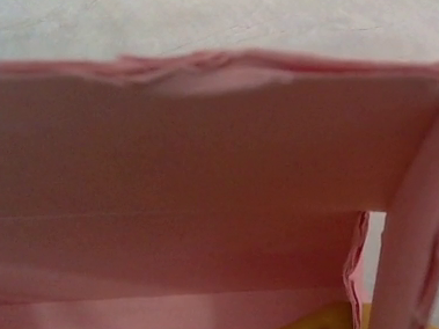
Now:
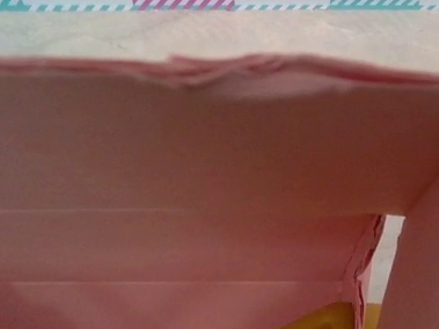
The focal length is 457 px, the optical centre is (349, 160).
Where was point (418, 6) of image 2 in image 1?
out of view
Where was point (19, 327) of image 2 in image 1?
out of view
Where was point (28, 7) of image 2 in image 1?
out of view
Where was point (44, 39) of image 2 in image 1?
out of view
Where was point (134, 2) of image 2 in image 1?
out of view
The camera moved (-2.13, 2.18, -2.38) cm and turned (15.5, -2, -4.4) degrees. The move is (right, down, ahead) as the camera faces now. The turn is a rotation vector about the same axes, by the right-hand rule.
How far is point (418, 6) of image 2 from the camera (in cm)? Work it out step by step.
Match in image 1: out of view, so can't triangulate
Depth ~ 44.2 cm
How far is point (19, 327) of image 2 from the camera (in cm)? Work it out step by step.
Match in image 1: out of view, so can't triangulate
Depth ~ 16.3 cm
